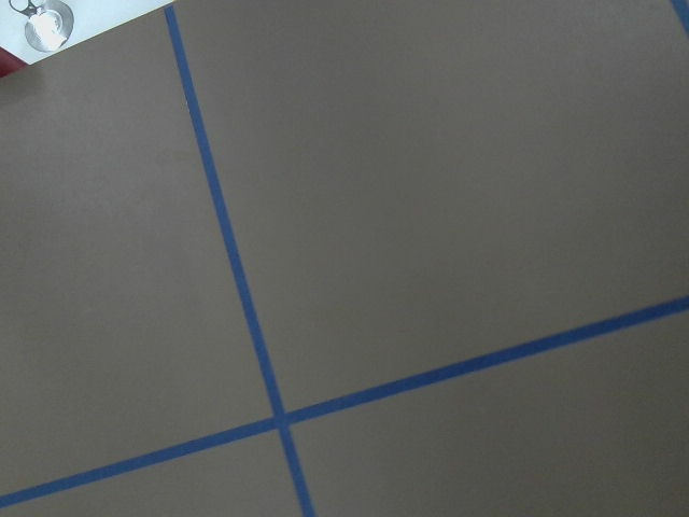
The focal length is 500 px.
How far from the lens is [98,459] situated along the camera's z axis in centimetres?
43.5

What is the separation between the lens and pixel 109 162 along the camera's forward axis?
1.541ft

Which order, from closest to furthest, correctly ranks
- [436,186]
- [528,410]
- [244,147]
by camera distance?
[528,410]
[436,186]
[244,147]

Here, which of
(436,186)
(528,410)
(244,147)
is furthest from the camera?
(244,147)

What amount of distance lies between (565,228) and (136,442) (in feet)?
1.30

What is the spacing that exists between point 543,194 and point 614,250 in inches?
2.62

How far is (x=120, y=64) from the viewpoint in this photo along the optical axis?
0.48 metres

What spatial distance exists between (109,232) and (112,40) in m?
0.19

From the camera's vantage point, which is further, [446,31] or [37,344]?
[37,344]

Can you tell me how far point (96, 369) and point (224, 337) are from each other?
125mm

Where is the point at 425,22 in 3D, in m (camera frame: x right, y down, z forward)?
(0.069, -0.204, 0.427)

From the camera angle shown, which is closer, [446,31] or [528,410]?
[528,410]

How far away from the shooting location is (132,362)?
1.444 feet

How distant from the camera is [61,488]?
1.437 feet

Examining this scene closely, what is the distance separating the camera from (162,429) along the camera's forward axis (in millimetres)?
427

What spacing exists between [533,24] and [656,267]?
21.6cm

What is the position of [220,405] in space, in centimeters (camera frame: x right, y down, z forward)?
(-10.4, 12.2, 42.0)

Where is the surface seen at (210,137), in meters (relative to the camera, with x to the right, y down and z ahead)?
(-0.121, -0.112, 0.452)

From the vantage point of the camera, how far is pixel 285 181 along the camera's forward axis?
433 millimetres

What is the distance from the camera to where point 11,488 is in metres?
0.45

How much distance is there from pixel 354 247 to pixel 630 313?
21.3cm

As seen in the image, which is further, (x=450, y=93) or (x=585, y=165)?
(x=450, y=93)

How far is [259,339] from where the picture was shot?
0.42m
